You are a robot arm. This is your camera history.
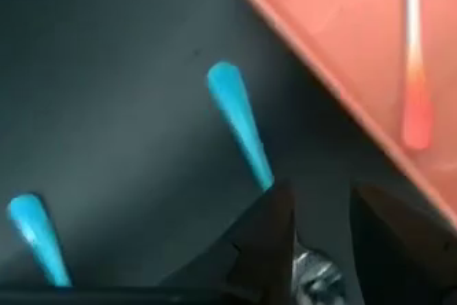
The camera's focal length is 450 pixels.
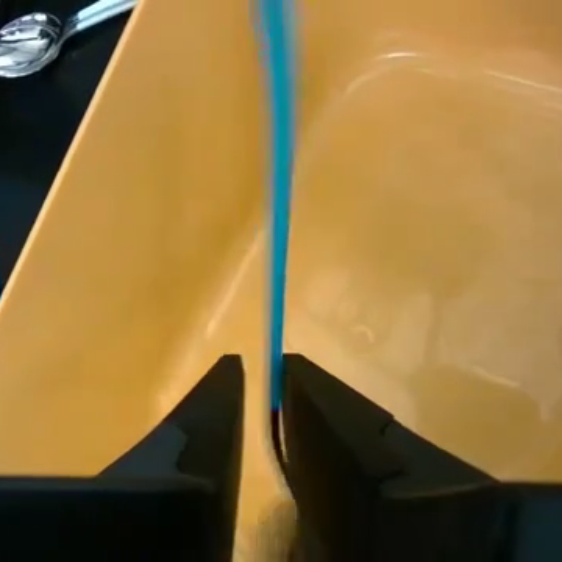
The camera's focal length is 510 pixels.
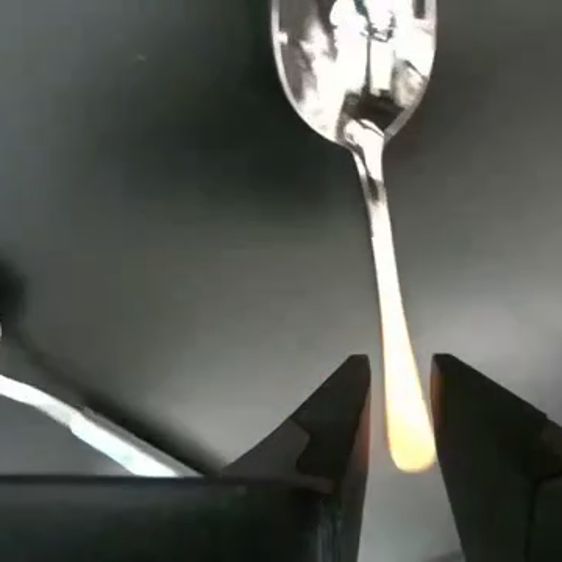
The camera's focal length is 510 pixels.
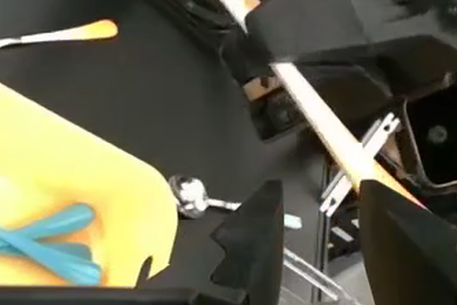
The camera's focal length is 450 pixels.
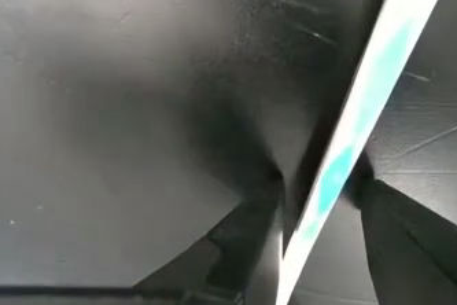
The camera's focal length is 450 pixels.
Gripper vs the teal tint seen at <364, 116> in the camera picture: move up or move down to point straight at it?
The answer is up.
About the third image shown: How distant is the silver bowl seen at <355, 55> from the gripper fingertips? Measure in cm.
I estimate 7.1 cm.
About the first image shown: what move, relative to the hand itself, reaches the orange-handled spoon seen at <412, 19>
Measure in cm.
6.7 cm right, 2.2 cm up and 16.4 cm forward from the fingertips.
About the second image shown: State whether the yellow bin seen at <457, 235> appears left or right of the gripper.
That's right.
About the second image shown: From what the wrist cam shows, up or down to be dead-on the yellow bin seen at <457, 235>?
Camera frame says up.
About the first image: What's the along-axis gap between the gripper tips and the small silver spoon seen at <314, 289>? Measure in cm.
The small silver spoon seen at <314, 289> is 12.0 cm ahead.
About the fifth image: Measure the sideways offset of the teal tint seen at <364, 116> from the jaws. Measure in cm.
Maybe 0.9 cm right.
